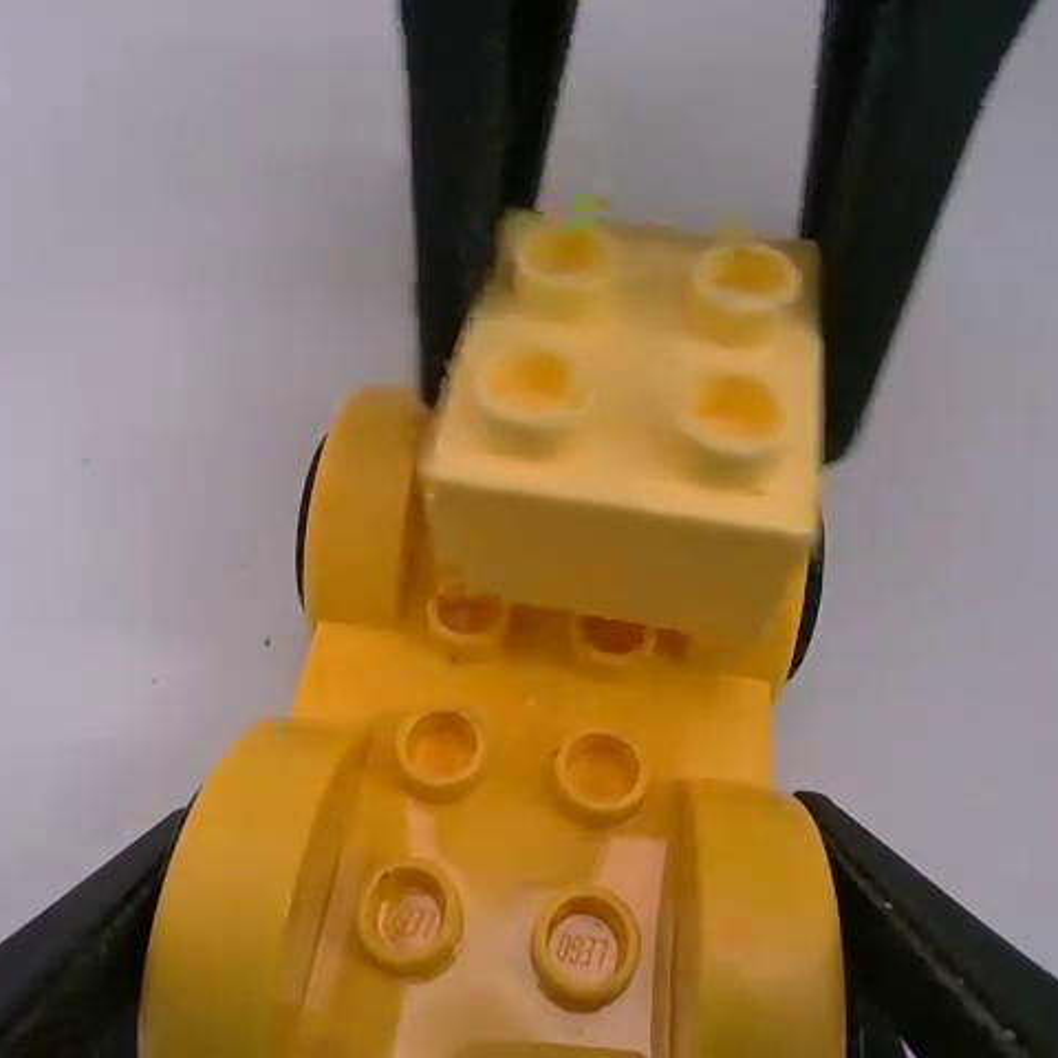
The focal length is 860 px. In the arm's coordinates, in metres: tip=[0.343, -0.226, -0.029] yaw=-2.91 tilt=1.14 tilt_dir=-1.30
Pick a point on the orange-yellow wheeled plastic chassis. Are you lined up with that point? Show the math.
Orange-yellow wheeled plastic chassis: pixel (525, 695)
Spot straight below the gripper: (492, 849)
Error right in the image ≈ 0.005 m
Error up in the image ≈ 0.012 m
Image right, in the arm's axes = (cos(yaw), sin(yaw)) = (cos(-2.91), sin(-2.91)) = (-0.973, -0.230)
Image up, in the arm's axes = (-sin(yaw), cos(yaw)) = (0.230, -0.973)
Move = error right × image right + error up × image up = 0.005 × (-0.973, -0.230) + 0.012 × (0.230, -0.973) = (-0.002, -0.013) m
Target = tip + move = (0.343, -0.226) + (-0.002, -0.013) = (0.341, -0.239) m
Distance to move = √((-0.002)² + (-0.013)²) = 0.013 m
Lined up (within 0.02 m)? 0.013 < 0.02, so yes
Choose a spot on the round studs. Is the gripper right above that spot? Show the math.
Round studs: pixel (466, 613)
Spot straight below the gripper: (492, 849)
Error right in the image ≈ -0.001 m
Error up in the image ≈ 0.021 m
Image right, in the arm's axes = (cos(yaw), sin(yaw)) = (cos(-2.91), sin(-2.91)) = (-0.973, -0.230)
Image up, in the arm's axes = (-sin(yaw), cos(yaw)) = (0.230, -0.973)
Move = error right × image right + error up × image up = -0.001 × (-0.973, -0.230) + 0.021 × (0.230, -0.973) = (0.006, -0.020) m
Target = tip + move = (0.343, -0.226) + (0.006, -0.020) = (0.349, -0.246) m
Distance to move = √(0.006² + (-0.020)²) = 0.021 m
Lined up (within 0.02 m)? 0.021 ≥ 0.02, so no
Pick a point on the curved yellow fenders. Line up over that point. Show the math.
Curved yellow fenders: pixel (353, 519)
Spot straight below the gripper: (492, 849)
Error right in the image ≈ -0.014 m
Error up in the image ≈ 0.029 m
Image right, in the arm's axes = (cos(yaw), sin(yaw)) = (cos(-2.91), sin(-2.91)) = (-0.973, -0.230)
Image up, in the arm's axes = (-sin(yaw), cos(yaw)) = (0.230, -0.973)
Move = error right × image right + error up × image up = -0.014 × (-0.973, -0.230) + 0.029 × (0.230, -0.973) = (0.020, -0.025) m
Target = tip + move = (0.343, -0.226) + (0.020, -0.025) = (0.363, -0.251) m
Distance to move = √(0.020² + (-0.025)²) = 0.032 m
Lined up already (within 0.02 m)? 0.032 ≥ 0.02, so no
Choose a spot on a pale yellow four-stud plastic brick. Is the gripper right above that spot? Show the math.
Pale yellow four-stud plastic brick: pixel (624, 519)
Spot straight below the gripper: (492, 849)
Error right in the image ≈ 0.015 m
Error up in the image ≈ 0.014 m
Image right, in the arm's axes = (cos(yaw), sin(yaw)) = (cos(-2.91), sin(-2.91)) = (-0.973, -0.230)
Image up, in the arm's axes = (-sin(yaw), cos(yaw)) = (0.230, -0.973)
Move = error right × image right + error up × image up = 0.015 × (-0.973, -0.230) + 0.014 × (0.230, -0.973) = (-0.011, -0.017) m
Target = tip + move = (0.343, -0.226) + (-0.011, -0.017) = (0.332, -0.243) m
Distance to move = √((-0.011)² + (-0.017)²) = 0.02025 m
Lined up (within 0.02 m)? 0.02025 ≥ 0.02, so no
